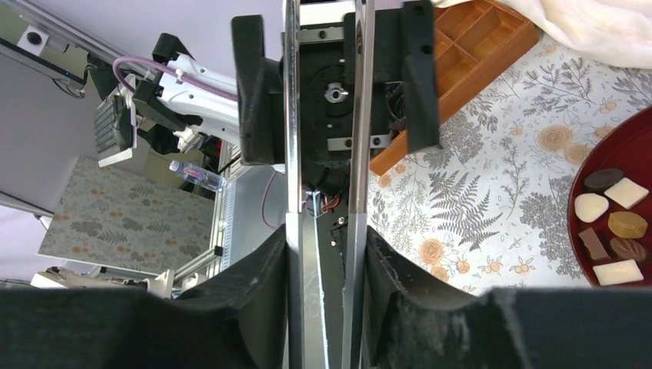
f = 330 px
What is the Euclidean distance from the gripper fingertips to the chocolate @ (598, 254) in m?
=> Roughly 0.37 metres
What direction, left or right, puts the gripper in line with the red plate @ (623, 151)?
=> Right
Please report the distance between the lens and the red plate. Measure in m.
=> Roughly 0.39 metres
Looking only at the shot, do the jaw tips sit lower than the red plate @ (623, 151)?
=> Yes
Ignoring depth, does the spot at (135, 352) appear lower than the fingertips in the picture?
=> Yes
